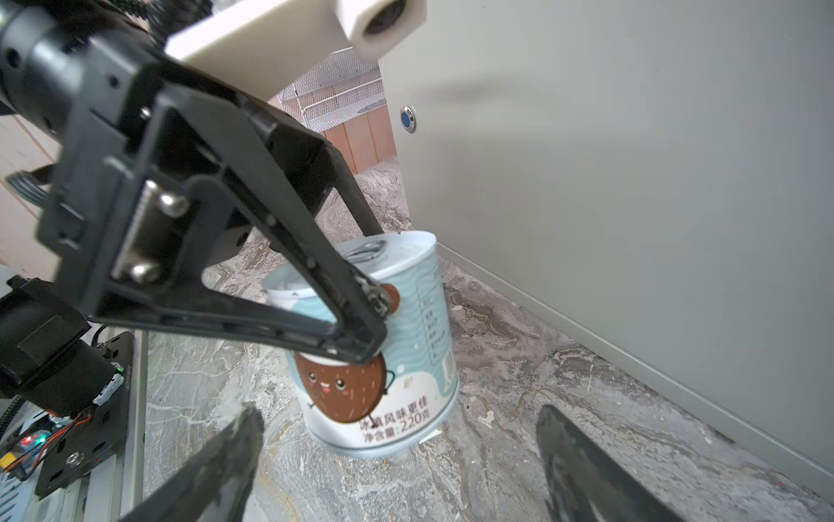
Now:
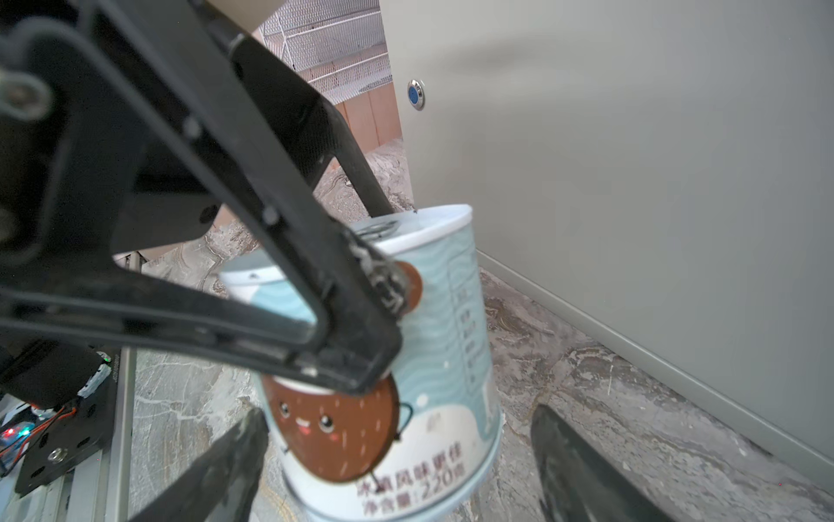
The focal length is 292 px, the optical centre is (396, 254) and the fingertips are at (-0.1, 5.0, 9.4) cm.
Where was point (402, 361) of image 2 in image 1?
[387, 344]
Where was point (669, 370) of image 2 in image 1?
[647, 370]
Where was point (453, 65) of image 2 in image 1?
[439, 98]
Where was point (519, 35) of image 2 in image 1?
[494, 74]
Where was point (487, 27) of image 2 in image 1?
[467, 66]
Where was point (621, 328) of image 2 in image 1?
[603, 332]
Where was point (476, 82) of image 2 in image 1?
[460, 111]
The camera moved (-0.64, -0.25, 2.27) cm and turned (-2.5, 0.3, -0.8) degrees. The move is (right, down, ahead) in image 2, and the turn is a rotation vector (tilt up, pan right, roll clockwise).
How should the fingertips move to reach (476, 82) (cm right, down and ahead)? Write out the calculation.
Match in image 1: (460, 111)
Lens distortion: small
With the camera's turn undone = (460, 111) rotated by (2.5, -0.3, 0.8) degrees = (462, 96)
Disparity in x = 462 − 476 = -14 px
Pixels from centre = 462 − 396 = 66 px
Depth = (focal length × move right − pixels from centre × move ahead) / disparity = (292 × (-0.64) − 66 × 2.27) / (-14) = (-186.88 − 149.82) / (-14) = -336.7 / (-14) = 24.1 cm
Right of the camera ≈ 6.7 cm
Down from the camera ≈ -13.3 cm
Offset = (right, down, depth) − fingertips = (6.7, -13.3, 24.1) − (-0.1, 5.0, 9.4) = (6.8, -18.3, 14.7) cm
If I closed now, would that point be between the fingertips? no
